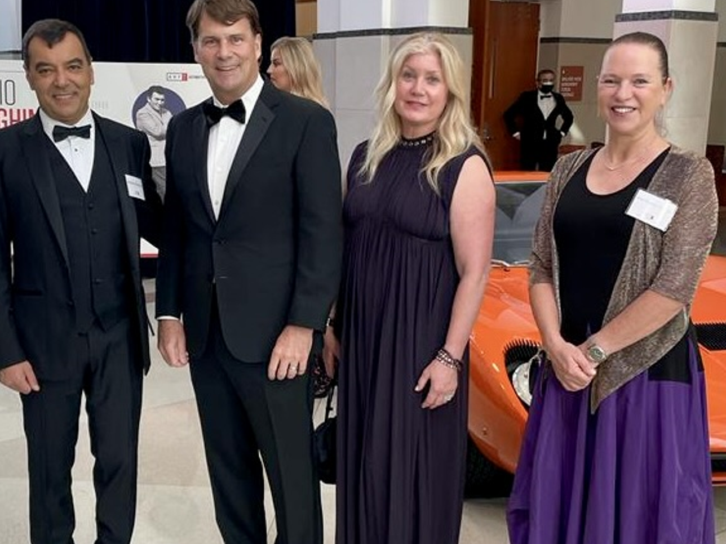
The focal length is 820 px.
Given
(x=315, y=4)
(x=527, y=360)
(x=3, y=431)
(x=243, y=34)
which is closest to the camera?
(x=243, y=34)

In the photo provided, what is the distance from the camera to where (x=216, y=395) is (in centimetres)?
219

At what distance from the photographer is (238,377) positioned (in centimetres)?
212

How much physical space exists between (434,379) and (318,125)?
26.7 inches

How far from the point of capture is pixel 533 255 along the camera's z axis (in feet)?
6.89

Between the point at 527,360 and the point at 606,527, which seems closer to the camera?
the point at 606,527

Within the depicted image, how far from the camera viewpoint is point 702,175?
1820mm

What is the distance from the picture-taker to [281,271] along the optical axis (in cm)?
205

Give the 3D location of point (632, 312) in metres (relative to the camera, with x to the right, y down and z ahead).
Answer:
(0.60, 0.09, 1.87)

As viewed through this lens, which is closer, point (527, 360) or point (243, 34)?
point (243, 34)

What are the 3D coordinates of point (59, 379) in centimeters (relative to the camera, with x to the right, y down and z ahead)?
(-80, 28, 216)

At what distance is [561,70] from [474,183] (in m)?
8.95

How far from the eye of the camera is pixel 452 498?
209cm

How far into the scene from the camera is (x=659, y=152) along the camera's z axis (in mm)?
1894

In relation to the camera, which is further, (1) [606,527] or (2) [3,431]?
(2) [3,431]

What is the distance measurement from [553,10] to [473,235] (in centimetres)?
900

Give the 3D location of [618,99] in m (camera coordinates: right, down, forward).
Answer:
(0.57, -0.38, 1.85)

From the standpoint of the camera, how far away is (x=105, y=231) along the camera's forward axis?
6.94 ft

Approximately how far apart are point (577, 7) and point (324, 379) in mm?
8256

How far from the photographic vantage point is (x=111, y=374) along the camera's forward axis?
222 cm

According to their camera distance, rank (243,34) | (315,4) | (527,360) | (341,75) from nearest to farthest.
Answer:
(243,34) < (527,360) < (341,75) < (315,4)

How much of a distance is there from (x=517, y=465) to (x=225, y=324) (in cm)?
86

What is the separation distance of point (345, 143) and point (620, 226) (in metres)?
5.78
